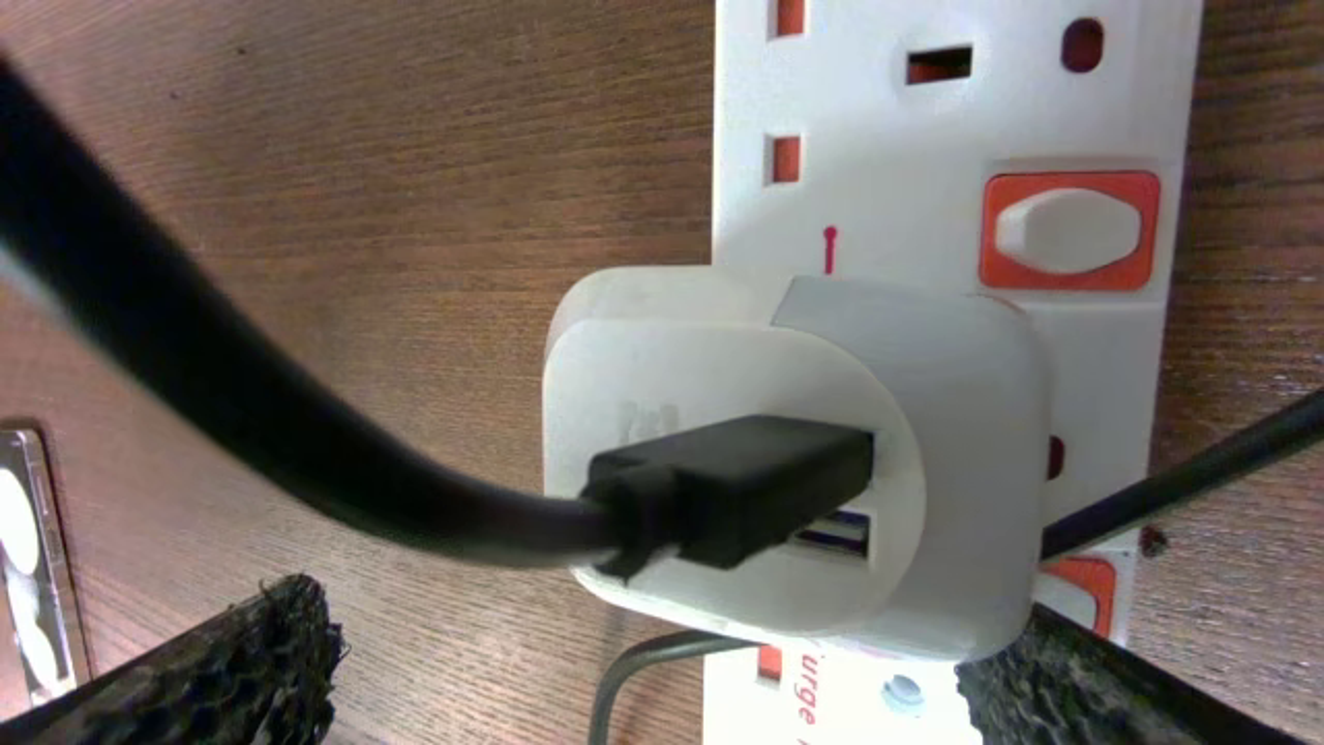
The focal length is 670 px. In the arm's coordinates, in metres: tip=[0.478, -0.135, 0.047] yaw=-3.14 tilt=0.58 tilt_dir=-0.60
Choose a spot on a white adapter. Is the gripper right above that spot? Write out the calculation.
White adapter: at (691, 348)
Where the gripper would land: (654, 616)
Offset right in the image ≈ 0.009 m
Offset up in the image ≈ 0.039 m
Image right, in the arm's axes = (cos(yaw), sin(yaw)) = (cos(-3.14), sin(-3.14)) = (-1.000, -0.002)
Image up, in the arm's axes = (-sin(yaw), cos(yaw)) = (0.002, -1.000)
Move = offset right × image right + offset up × image up = 0.009 × (-1.000, -0.002) + 0.039 × (0.002, -1.000) = (-0.009, -0.039) m
Target = tip + move = (0.478, -0.135) + (-0.009, -0.039) = (0.469, -0.174) m
Distance to move = √((-0.009)² + (-0.039)²) = 0.040 m
Lined up (within 0.02 m)? 0.040 ≥ 0.02, so no
